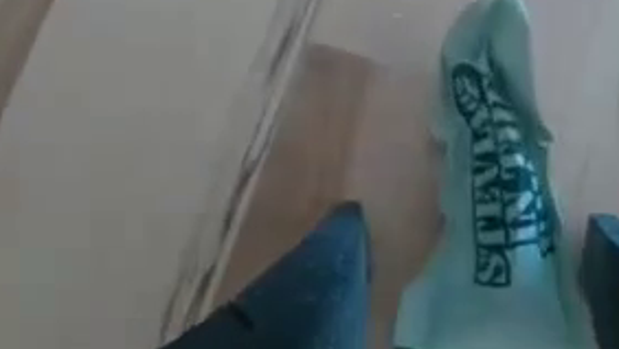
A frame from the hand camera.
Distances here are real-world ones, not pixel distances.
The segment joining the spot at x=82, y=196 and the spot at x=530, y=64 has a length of 71mm.
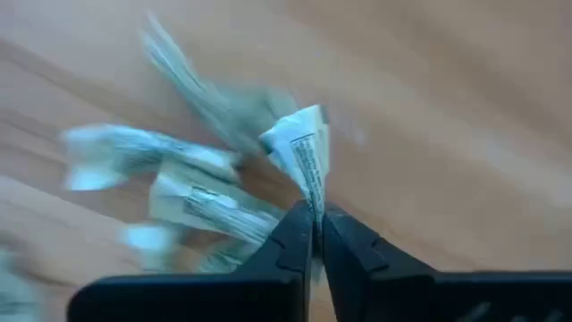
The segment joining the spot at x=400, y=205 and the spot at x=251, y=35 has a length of 89mm.
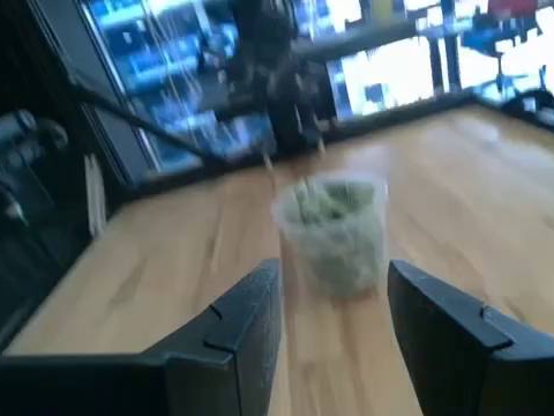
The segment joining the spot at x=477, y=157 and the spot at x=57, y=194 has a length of 688mm.
